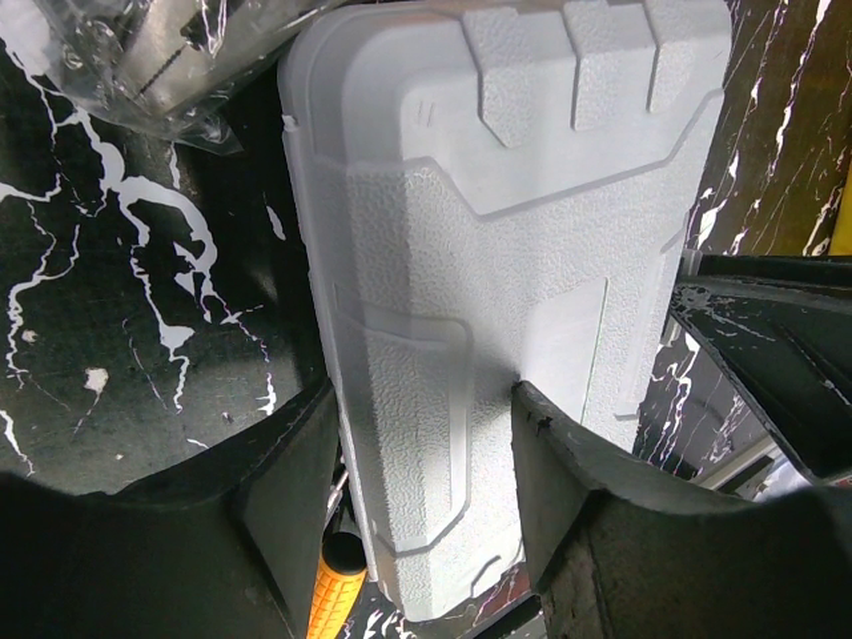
Measured at the fingertips, my distance to the grey plastic case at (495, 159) is 7.1 cm.
